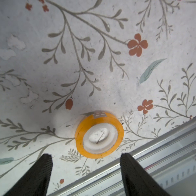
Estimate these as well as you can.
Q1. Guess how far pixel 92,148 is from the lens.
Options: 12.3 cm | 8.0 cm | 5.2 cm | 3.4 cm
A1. 12.3 cm

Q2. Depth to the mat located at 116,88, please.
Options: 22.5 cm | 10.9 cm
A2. 10.9 cm

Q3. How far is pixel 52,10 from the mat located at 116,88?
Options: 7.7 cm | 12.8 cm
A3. 7.7 cm

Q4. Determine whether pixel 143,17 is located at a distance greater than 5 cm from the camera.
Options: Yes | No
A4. Yes

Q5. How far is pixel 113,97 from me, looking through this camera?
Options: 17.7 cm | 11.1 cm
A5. 11.1 cm

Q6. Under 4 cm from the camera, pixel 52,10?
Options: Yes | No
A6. No

